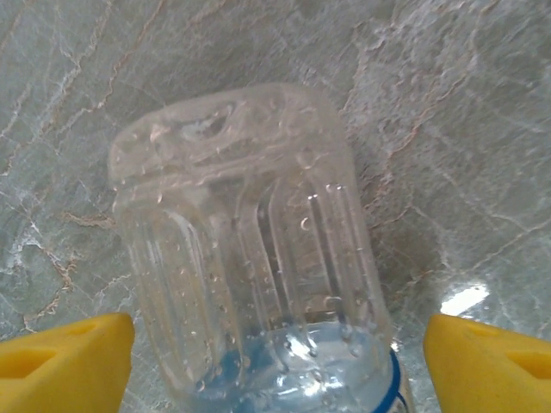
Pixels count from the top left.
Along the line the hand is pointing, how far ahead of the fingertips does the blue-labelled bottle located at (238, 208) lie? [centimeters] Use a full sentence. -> The along-axis distance from the fingertips to the blue-labelled bottle located at (238, 208) works out to 3.6 centimeters.
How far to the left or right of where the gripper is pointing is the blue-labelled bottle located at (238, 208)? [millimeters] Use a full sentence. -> Measured sideways from the fingers, the position of the blue-labelled bottle located at (238, 208) is 15 millimeters left.
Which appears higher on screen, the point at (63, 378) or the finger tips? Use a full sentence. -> The finger tips are higher in the image.
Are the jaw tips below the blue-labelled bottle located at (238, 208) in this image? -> Yes.
